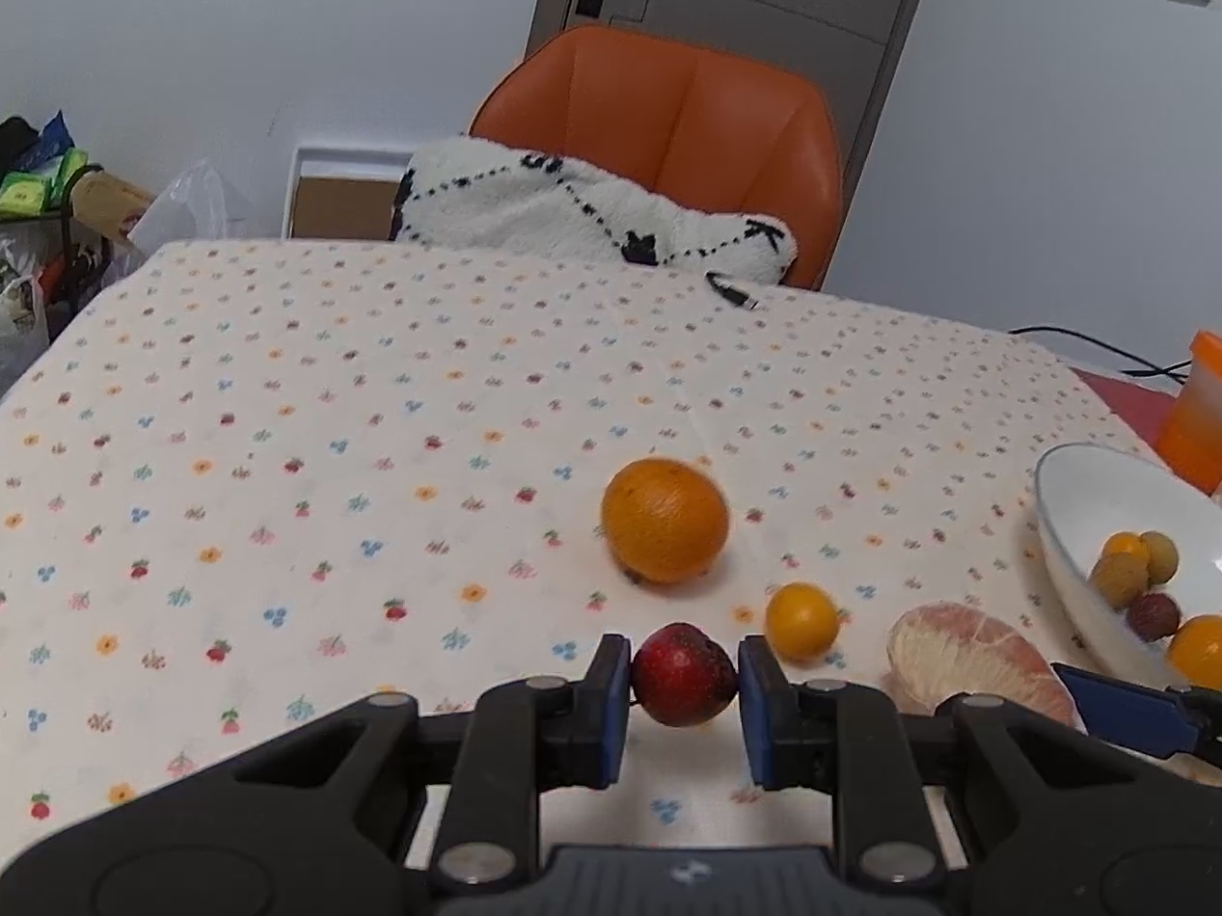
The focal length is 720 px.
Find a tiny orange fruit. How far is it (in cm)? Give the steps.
Location: (800, 615)
Opposite edges: (802, 582), (802, 660)
Apparent size = 660 - 582 = 78 px
Actual size ~ 2.5 cm
Depth = focal length * actual size / apparent size = 720 * 2.5 / 78 = 23.1 cm
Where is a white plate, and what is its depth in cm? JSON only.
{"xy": [1089, 489], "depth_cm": 33.3}
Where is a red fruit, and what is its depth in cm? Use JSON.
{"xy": [682, 672], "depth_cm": 14.3}
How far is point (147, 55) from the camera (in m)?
1.023
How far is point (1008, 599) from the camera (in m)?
0.281
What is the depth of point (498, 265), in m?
0.429
